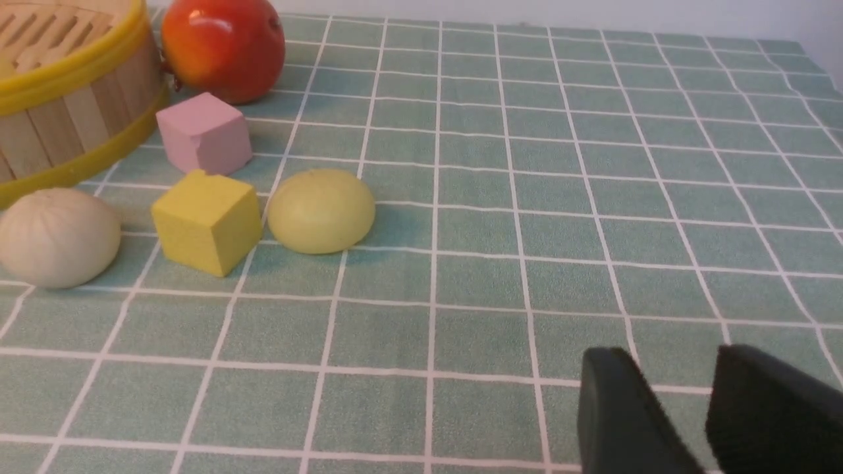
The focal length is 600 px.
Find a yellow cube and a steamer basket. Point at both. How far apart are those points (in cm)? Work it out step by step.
Yellow cube: at (206, 212), depth ~ 28.7 cm
Steamer basket: at (83, 93), depth ~ 33.3 cm
Difference in the image plane ~ 11.0 cm
Depth difference = 33.3 - 28.7 = 4.6 cm
Distance = sqrt(difference in the image plane**2 + depth difference**2) = sqrt(11.0**2 + 4.6**2) = 11.9 cm
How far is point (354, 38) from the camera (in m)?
0.527
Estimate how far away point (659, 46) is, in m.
0.553
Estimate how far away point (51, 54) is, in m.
0.379
